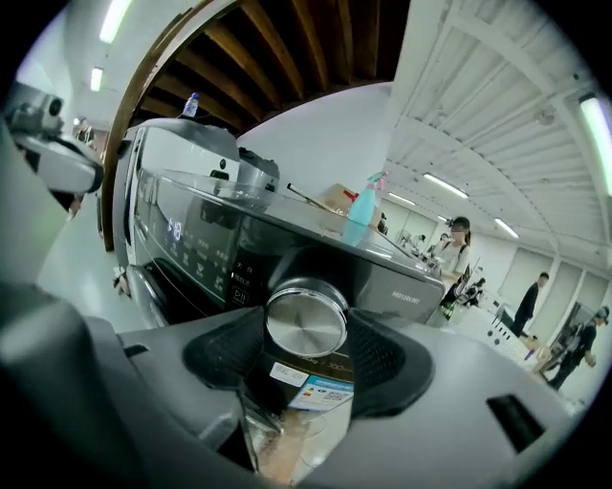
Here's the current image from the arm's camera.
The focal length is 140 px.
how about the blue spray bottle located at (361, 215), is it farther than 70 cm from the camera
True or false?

False.

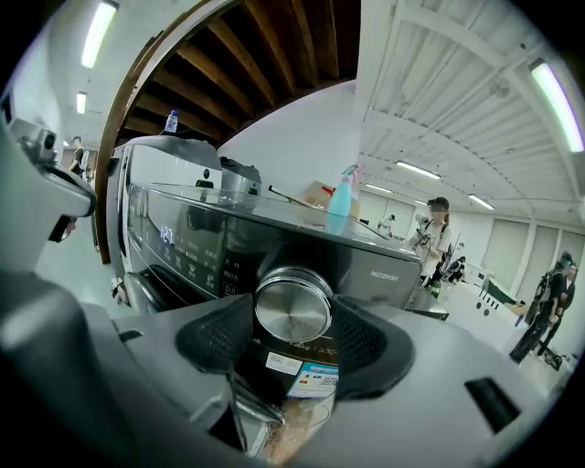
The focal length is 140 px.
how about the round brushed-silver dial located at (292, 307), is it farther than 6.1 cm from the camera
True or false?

True.

